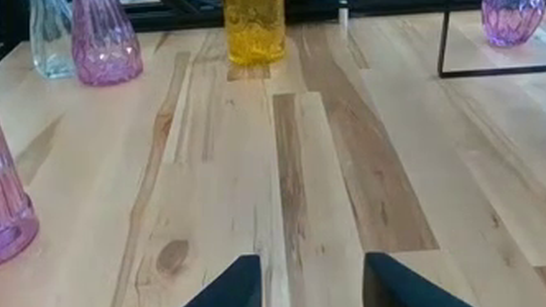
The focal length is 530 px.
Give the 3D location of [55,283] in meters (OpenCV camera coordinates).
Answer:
(-0.123, 0.073, 0.295)

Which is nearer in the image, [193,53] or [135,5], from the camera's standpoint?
[193,53]

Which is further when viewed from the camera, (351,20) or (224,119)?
(351,20)

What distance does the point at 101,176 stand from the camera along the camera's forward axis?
393 millimetres

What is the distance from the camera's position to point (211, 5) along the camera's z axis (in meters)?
0.705

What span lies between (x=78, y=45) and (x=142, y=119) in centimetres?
12.5

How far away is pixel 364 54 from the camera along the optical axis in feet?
1.909

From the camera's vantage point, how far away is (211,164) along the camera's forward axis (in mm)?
399

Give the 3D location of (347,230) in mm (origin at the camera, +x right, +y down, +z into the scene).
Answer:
(45, 47, 322)

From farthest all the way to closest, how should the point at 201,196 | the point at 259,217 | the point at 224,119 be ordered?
the point at 224,119
the point at 201,196
the point at 259,217

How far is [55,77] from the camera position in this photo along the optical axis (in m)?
0.573

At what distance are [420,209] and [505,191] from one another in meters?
0.060

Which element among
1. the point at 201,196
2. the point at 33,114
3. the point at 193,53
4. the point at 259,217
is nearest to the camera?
the point at 259,217

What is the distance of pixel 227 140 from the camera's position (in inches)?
16.98

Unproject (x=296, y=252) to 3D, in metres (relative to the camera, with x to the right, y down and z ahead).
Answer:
(0.014, 0.057, 0.308)

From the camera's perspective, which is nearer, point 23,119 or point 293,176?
point 293,176

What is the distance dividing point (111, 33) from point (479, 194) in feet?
1.228

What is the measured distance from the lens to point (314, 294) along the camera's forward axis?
278 millimetres

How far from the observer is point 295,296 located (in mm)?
277

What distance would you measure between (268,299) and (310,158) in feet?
0.477

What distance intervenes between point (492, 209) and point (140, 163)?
0.820 feet

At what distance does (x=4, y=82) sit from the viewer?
56.8 cm

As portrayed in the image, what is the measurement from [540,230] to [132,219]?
0.249 m
